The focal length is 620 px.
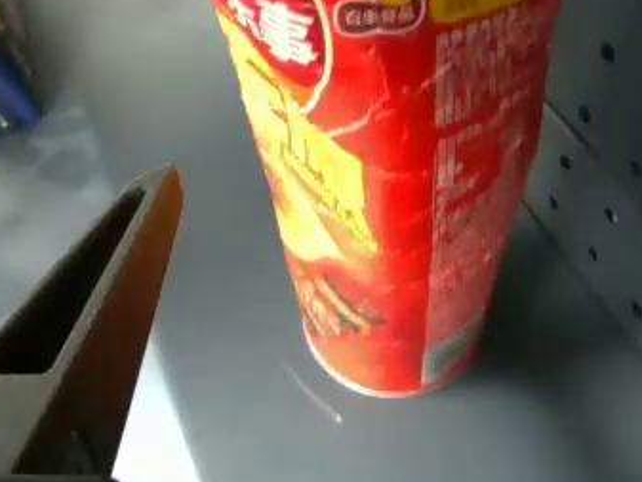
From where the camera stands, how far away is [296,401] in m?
0.237

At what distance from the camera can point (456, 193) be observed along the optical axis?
0.122m

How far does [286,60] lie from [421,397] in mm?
165

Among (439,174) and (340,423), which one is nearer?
(439,174)

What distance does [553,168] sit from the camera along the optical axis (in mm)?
218

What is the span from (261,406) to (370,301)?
0.319 ft

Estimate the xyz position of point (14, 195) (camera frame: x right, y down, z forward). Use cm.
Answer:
(-13.7, -2.1, 29.1)

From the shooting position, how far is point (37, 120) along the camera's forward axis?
31.0 centimetres

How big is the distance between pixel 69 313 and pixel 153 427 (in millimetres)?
156

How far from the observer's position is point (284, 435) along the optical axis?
9.11 inches

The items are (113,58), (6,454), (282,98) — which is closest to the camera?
(6,454)

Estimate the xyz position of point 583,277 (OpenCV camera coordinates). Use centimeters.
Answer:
(10.1, 1.4, 23.1)

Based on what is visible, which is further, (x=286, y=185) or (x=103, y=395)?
(x=286, y=185)

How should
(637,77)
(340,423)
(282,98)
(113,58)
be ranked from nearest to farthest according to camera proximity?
(282,98) → (637,77) → (340,423) → (113,58)

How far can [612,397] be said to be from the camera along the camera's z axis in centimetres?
22.0

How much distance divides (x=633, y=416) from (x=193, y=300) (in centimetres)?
17.3

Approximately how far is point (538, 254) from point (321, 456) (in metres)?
0.116

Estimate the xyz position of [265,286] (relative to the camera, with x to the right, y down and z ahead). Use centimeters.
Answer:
(-2.2, 1.9, 26.1)

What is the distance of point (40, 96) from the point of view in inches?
12.62

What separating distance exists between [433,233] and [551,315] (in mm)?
130

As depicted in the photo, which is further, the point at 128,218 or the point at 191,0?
the point at 191,0

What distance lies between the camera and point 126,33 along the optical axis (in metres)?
0.341

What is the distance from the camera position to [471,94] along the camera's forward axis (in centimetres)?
10.0
